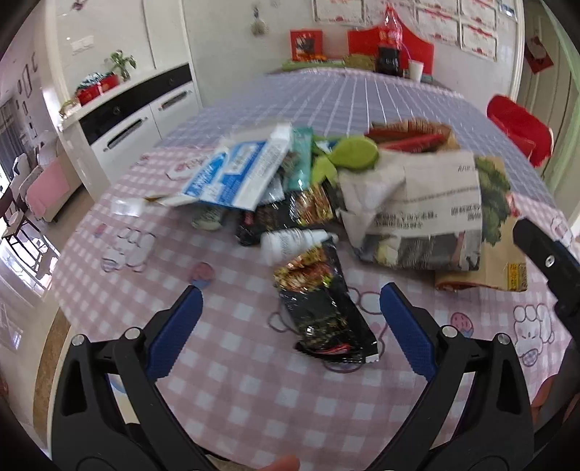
> What depth would a depth sensor at the camera report for the spot at pixel (364,98) (meters)?
0.466
> Please report the distance between the lens and the tabletop at (253,399). Answer in meters.
0.106
> For the log: distance between the black snack wrapper at (322,308) and the folded newspaper at (420,210) (meters)?
0.106
> Camera distance of the small white bottle at (293,243) (meters)?
0.163
